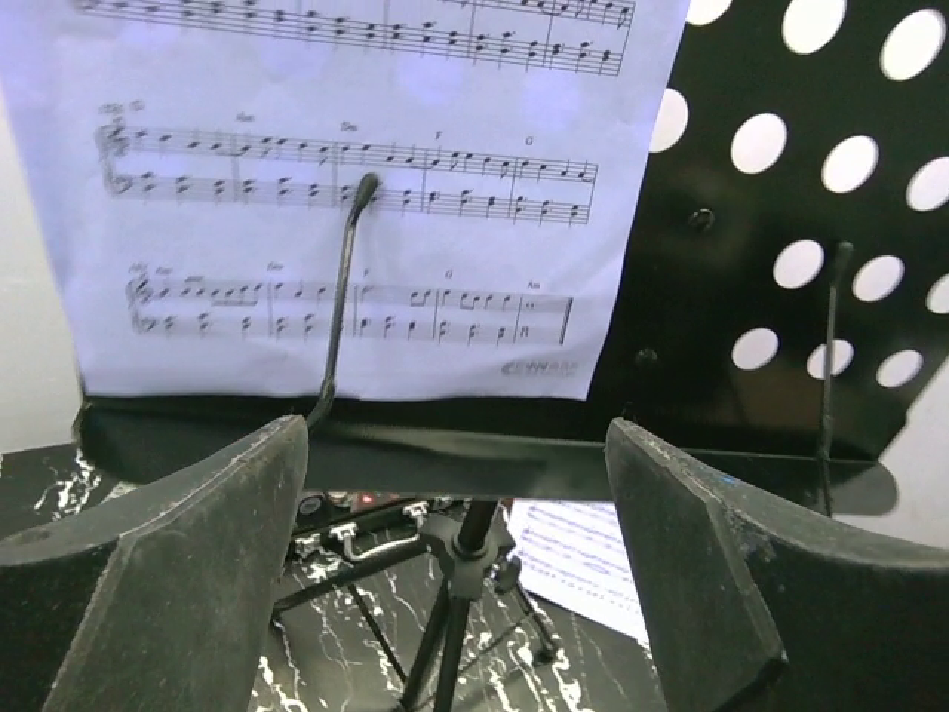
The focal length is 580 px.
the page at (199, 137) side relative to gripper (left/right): Left
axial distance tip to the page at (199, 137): 9.1 cm
